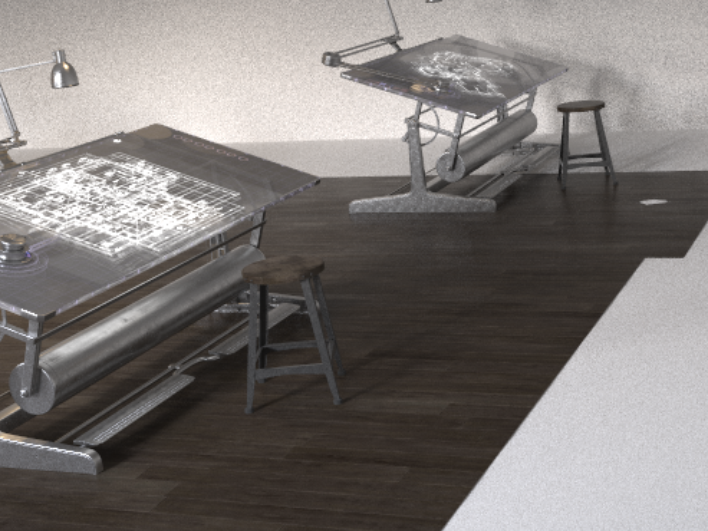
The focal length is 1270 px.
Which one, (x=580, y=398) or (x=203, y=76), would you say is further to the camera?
(x=203, y=76)

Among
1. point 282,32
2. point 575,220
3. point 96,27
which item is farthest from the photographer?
point 96,27

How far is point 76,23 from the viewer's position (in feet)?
38.5

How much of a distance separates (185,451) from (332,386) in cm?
60

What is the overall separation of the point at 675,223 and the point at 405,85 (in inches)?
74.1

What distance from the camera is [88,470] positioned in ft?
15.0

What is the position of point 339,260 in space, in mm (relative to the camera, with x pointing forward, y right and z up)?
(6992, -75, 30)

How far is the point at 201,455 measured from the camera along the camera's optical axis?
4.60 meters

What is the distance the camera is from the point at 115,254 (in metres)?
4.82

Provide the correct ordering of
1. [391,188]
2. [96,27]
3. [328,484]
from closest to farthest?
[328,484]
[391,188]
[96,27]

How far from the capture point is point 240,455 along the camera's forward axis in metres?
4.56

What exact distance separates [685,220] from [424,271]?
1.57 metres

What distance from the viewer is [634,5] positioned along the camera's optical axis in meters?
9.57

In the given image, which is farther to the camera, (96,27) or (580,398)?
(96,27)

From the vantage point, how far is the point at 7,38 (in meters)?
12.1

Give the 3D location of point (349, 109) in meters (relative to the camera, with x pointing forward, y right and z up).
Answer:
(10.84, -0.04, 1.33)

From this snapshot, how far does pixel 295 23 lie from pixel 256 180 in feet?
17.2

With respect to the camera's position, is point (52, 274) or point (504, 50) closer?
point (52, 274)

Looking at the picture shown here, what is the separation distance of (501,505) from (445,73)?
4.72 metres

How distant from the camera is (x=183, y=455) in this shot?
15.2 feet

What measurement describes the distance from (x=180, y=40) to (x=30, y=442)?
7.20m

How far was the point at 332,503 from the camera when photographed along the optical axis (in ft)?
13.4

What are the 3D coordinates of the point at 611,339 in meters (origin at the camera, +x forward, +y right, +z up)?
(5.25, 1.07, -0.31)
